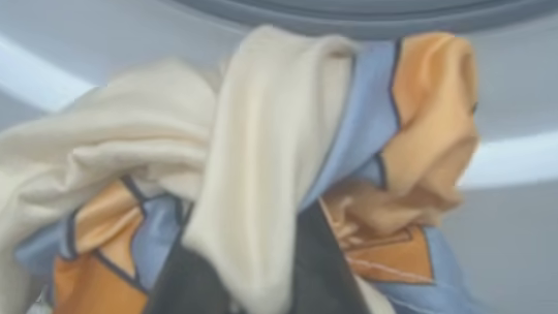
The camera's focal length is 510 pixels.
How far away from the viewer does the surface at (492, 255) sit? 0.282 meters
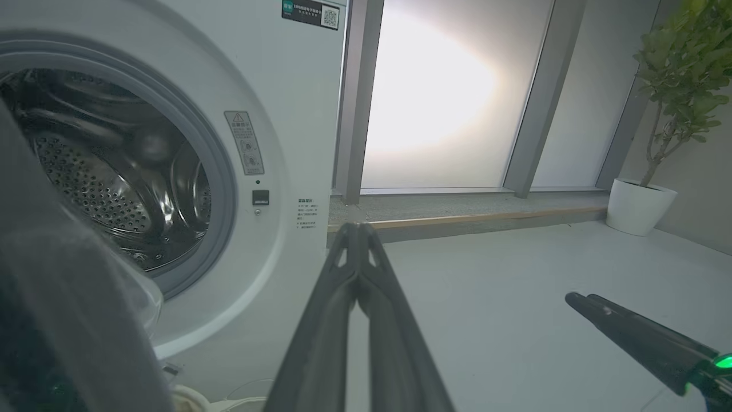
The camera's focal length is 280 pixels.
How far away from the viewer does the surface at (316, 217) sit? 0.407 meters
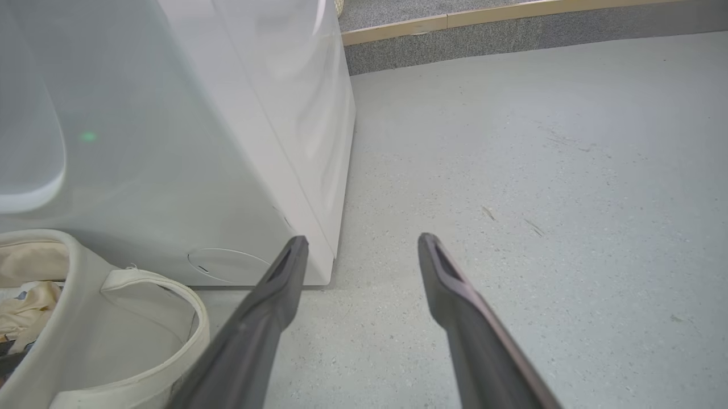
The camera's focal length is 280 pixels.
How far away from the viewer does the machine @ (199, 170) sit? 0.213 meters
